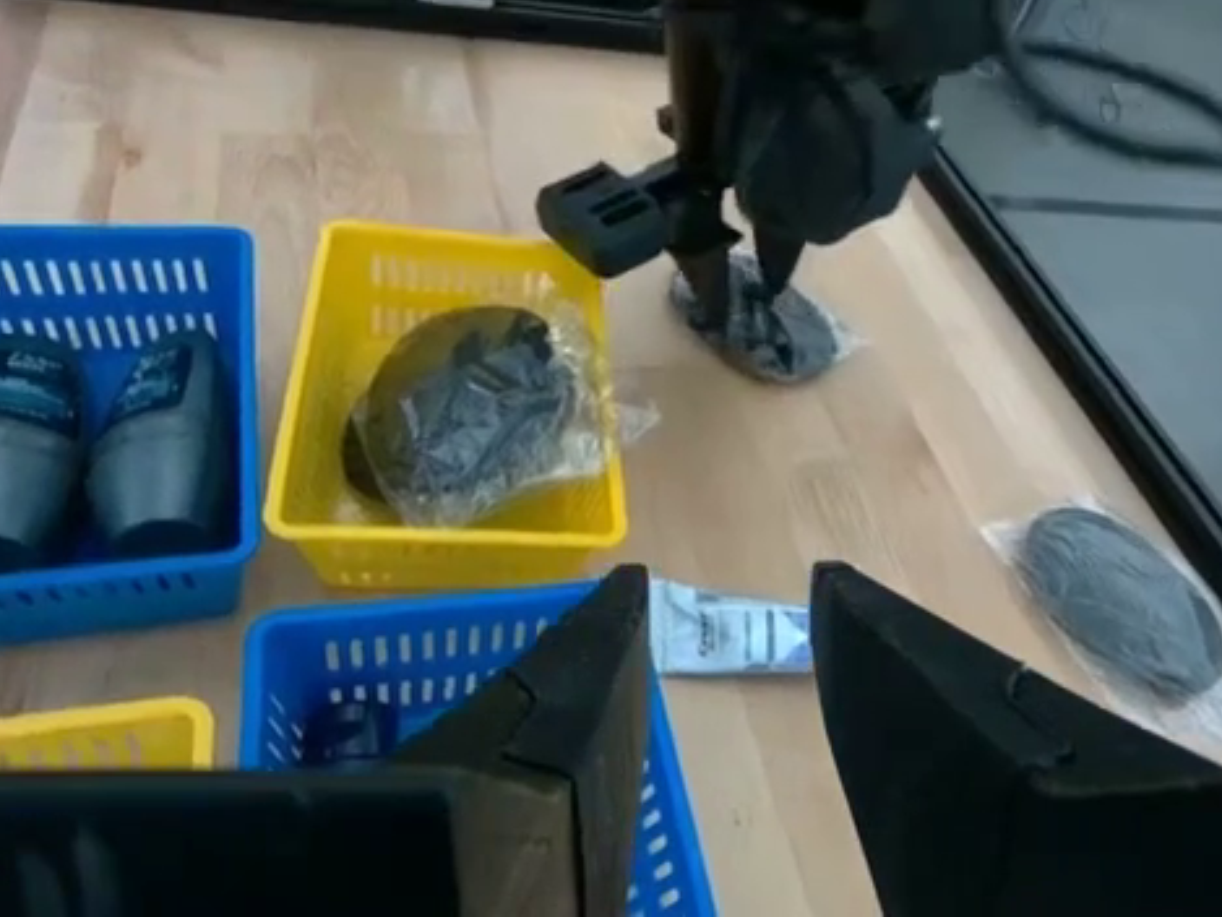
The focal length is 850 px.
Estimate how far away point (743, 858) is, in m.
0.28
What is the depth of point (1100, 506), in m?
0.42
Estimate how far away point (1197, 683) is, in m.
0.35
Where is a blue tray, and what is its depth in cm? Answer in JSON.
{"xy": [100, 287], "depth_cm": 32.1}
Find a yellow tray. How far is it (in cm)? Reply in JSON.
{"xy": [394, 274], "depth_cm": 35.6}
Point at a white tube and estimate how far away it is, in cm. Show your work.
Location: (725, 634)
Edges: (730, 597), (730, 673)
Apparent size = 673 - 597 = 76 px
True size: about 2.8 cm
Distance = focal length * true size / apparent size = 850 * 2.8 / 76 = 31.3 cm
